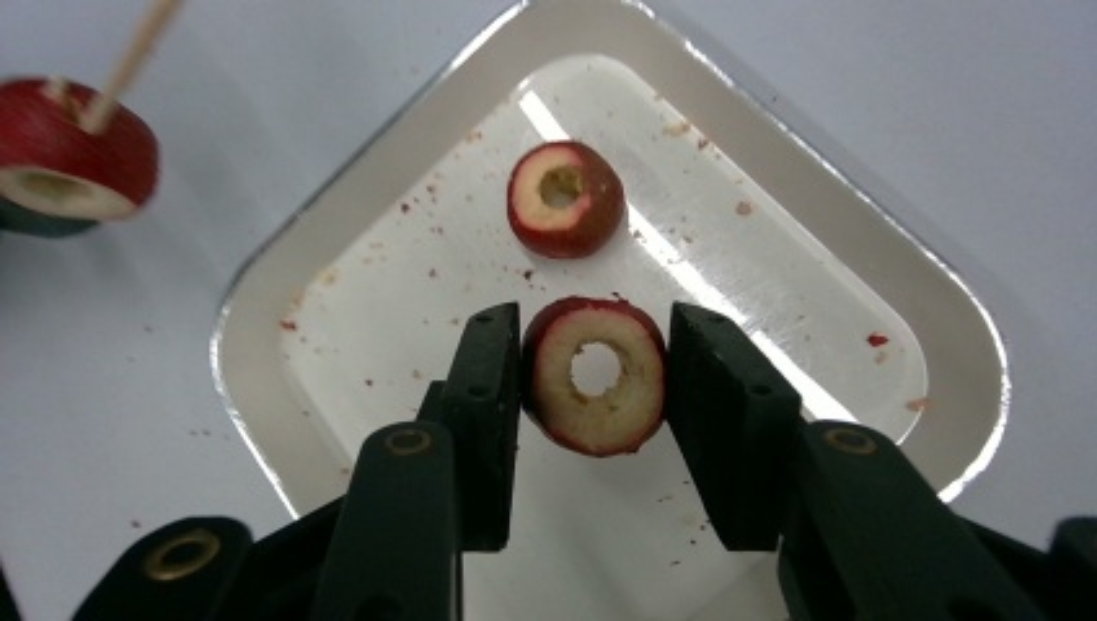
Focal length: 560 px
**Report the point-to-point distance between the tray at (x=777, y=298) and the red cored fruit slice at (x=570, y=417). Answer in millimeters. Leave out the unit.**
75

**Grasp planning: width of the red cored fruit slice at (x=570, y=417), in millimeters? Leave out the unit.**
21

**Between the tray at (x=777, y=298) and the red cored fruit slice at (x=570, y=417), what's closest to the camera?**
red cored fruit slice

